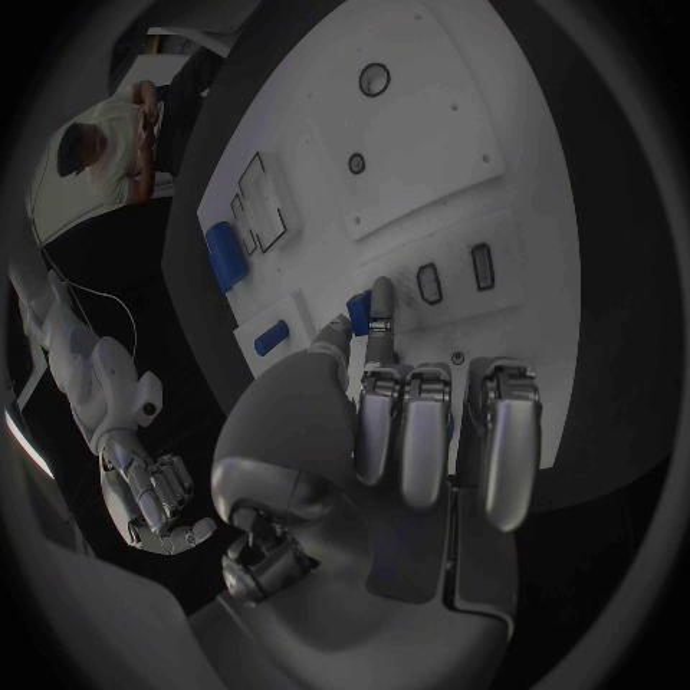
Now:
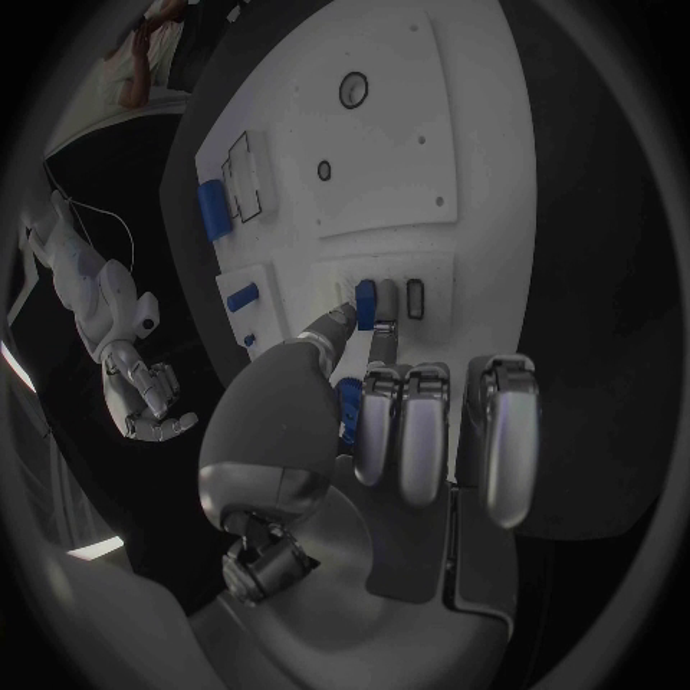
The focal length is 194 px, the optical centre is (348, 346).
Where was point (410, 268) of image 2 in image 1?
[470, 235]
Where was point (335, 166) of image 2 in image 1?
[368, 155]
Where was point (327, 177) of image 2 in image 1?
[360, 169]
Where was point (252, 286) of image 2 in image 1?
[280, 324]
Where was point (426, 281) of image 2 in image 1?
[490, 242]
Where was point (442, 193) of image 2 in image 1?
[486, 149]
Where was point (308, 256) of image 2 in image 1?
[346, 267]
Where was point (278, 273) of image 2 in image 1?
[309, 301]
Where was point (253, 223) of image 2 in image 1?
[273, 254]
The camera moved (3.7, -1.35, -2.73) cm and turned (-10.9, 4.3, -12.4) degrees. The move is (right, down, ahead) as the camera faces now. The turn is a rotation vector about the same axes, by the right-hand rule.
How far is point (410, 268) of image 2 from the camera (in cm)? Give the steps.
Match in image 1: (470, 235)
Lens distortion: too large to triangulate
Depth ≈ 11.6 cm
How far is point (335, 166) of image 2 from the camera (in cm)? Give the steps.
Match in image 1: (368, 155)
Lens distortion: too large to triangulate
Depth ≈ 11.0 cm
